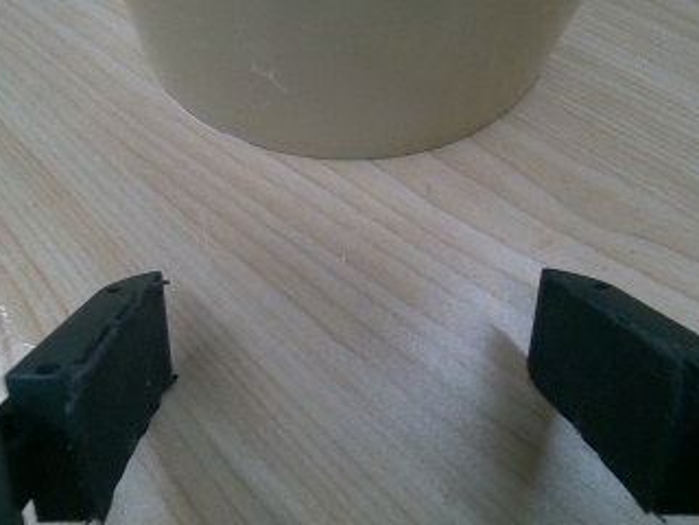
Question: Is it the spot at pixel (27, 259) or the spot at pixel (575, 189) that's closer to the camera?
Answer: spot at pixel (27, 259)

Question: Estimate how far from the lens the beige canister located at (350, 66) is. I need it in cm. Roughly is fine.
Answer: 10

Question: Need depth of the spot at pixel (81, 274) from the camera. I need it in cm. Roughly is fine.
Answer: 11

Question: Quick check: how far is the beige canister located at (350, 66) from the spot at pixel (27, 259)? I need it in cm. Roughly is fine.
Answer: 9

